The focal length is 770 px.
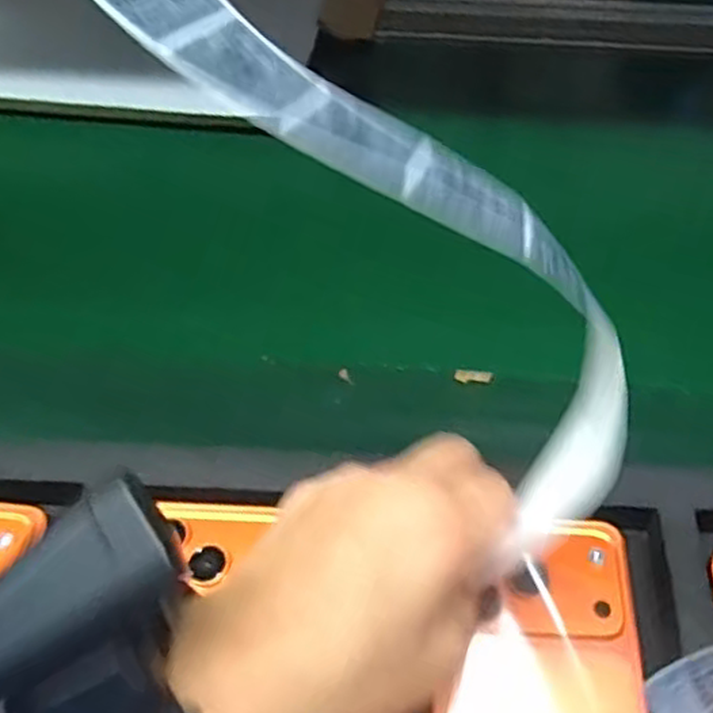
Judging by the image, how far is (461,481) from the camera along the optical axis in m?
0.255

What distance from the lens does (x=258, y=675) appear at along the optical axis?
0.221m

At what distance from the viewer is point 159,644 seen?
0.665 ft

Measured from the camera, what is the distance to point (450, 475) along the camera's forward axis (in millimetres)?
257

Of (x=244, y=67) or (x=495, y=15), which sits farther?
(x=495, y=15)

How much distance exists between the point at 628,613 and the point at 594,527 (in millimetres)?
34

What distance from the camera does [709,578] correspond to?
299 mm

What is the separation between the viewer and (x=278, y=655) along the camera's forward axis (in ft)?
0.734

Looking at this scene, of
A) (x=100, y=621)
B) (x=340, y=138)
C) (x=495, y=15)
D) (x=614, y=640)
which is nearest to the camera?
(x=100, y=621)

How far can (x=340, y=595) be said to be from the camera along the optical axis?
0.231m

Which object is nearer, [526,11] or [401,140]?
[401,140]

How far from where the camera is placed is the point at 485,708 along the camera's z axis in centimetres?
29.7

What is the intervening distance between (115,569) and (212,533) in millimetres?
135

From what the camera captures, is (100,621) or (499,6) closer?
(100,621)

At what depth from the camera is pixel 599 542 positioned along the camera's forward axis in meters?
0.310

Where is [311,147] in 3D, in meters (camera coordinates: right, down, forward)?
(-0.012, -0.057, 0.205)

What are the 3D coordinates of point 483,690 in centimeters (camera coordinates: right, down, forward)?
(4.9, 12.5, 30.0)

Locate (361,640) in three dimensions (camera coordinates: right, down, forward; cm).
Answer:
(0.2, 7.9, 22.6)

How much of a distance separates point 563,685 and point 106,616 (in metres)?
0.165

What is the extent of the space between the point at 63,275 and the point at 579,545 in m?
1.346

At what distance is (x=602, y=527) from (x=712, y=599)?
0.048 m

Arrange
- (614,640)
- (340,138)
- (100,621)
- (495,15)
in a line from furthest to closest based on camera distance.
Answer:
1. (495,15)
2. (614,640)
3. (340,138)
4. (100,621)
